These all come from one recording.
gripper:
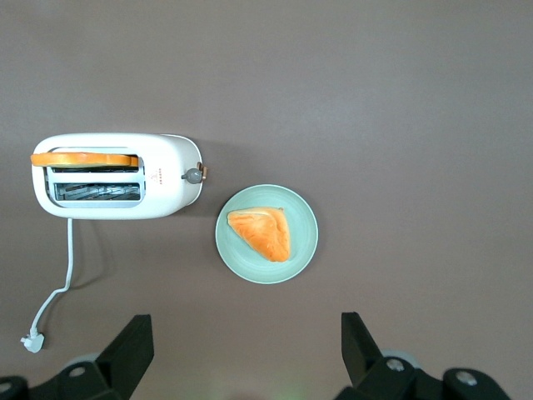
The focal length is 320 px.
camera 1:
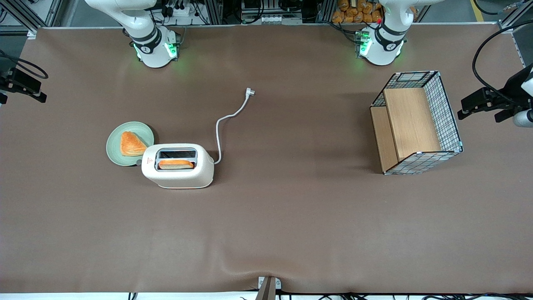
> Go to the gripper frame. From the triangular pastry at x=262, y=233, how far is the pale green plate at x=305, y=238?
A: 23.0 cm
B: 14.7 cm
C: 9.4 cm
C
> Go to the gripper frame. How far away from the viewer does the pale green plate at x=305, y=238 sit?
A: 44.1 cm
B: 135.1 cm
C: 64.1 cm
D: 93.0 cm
C
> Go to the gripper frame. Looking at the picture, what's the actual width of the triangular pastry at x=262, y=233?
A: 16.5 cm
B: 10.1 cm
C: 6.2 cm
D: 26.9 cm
B
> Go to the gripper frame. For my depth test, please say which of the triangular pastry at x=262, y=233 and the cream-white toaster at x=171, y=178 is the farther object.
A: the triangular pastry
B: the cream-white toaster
A
